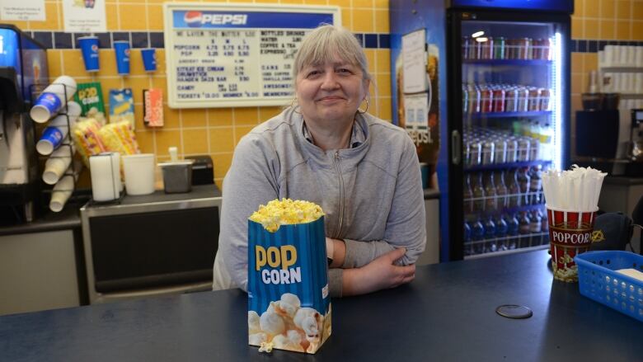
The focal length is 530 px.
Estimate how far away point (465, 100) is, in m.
3.375
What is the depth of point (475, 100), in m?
3.398
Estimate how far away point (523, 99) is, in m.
3.502
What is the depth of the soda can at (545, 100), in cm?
352.5
